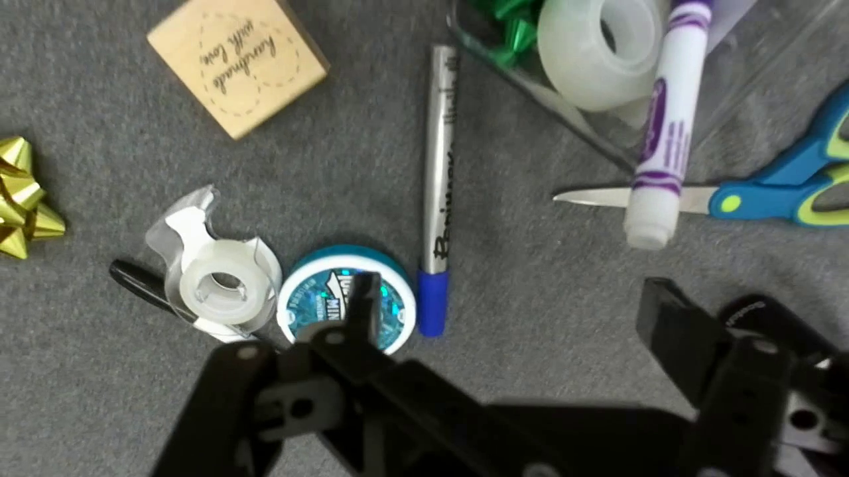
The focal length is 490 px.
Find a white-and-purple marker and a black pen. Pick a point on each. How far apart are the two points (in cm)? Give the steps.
White-and-purple marker: at (673, 119), depth: about 15.5 cm
Black pen: at (138, 284), depth: about 26.9 cm
Offset across the image: about 24.5 cm
Depth offset = 26.9 - 15.5 = 11.4 cm
Straight-line distance = sqrt(offset across the image^2 + depth offset^2) = sqrt(24.5^2 + 11.4^2) = 27.0 cm
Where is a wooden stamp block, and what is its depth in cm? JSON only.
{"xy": [232, 63], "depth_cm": 20.0}
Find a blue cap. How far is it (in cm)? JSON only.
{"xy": [432, 305], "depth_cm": 28.6}
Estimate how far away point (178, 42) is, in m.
0.194
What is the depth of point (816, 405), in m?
0.112
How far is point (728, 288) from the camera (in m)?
0.301
